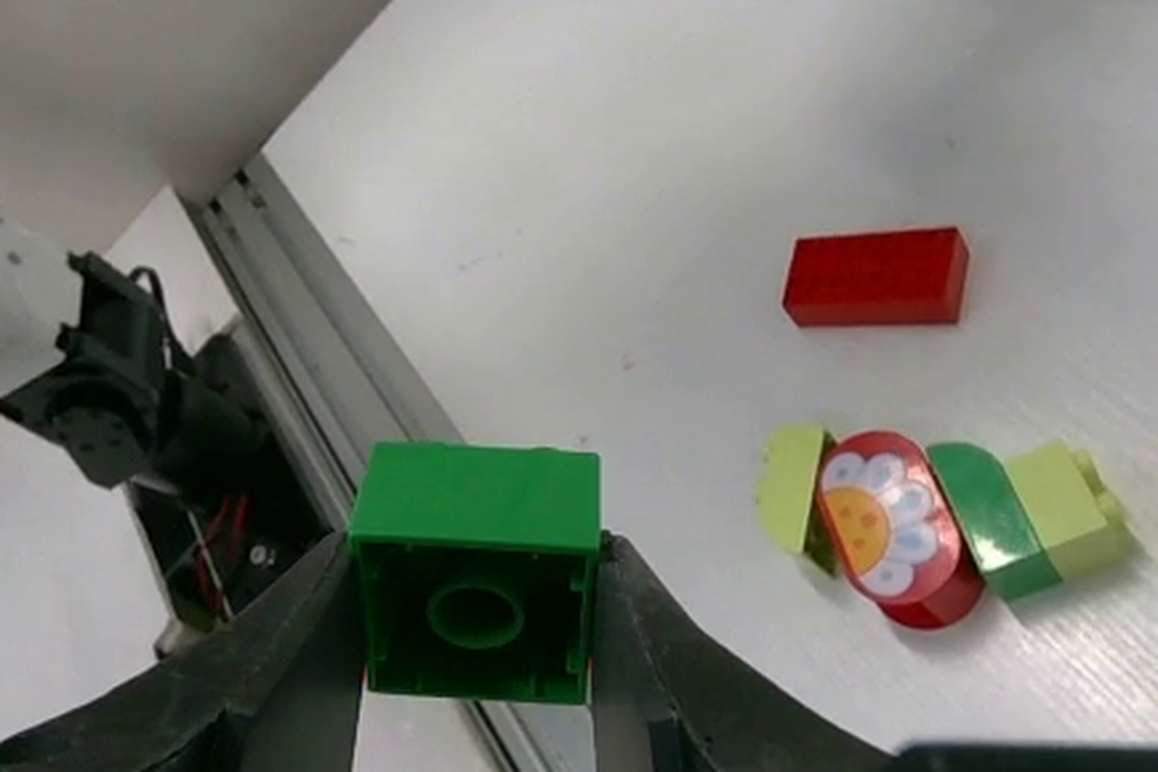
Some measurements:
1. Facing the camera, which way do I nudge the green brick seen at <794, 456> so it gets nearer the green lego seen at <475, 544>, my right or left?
Right.
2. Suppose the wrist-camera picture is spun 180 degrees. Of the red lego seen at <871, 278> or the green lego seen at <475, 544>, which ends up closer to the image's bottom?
The red lego.
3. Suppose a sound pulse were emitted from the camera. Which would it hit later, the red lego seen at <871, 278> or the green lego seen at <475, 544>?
The red lego.
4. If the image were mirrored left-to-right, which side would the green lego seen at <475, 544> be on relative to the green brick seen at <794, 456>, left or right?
Right.
